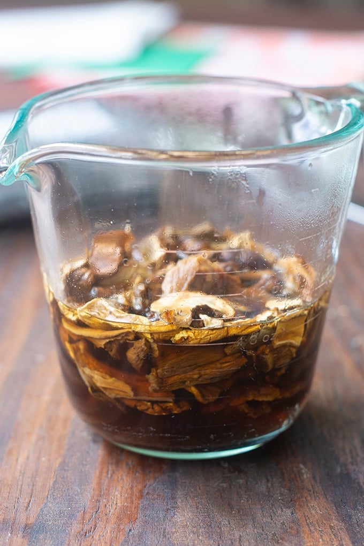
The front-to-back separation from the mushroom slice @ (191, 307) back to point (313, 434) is 45 mm.
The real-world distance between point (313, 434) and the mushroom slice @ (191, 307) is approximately 76 mm.
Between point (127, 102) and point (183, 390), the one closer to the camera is point (183, 390).
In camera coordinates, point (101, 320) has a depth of 286 mm.
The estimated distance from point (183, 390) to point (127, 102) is 116 mm.
